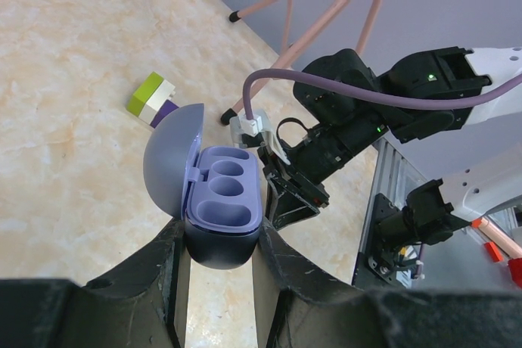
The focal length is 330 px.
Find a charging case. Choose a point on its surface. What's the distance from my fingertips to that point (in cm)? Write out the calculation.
Where the fingertips would meet: at (220, 224), depth ≈ 14.9 cm
Charging case: at (202, 184), depth ≈ 12.1 cm
Forward = object depth − fingertip depth = 12.1 − 14.9 = -2.8 cm
Right of the fingertips ≈ -0.7 cm
Down from the fingertips ≈ -1.8 cm
Straight-line distance = √(forward² + right² + down²) = √((-2.8)² + (-0.7)² + (-1.8)²) = 3.4 cm
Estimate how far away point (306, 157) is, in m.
0.397
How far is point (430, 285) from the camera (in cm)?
63.6
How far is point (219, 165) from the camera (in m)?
0.133
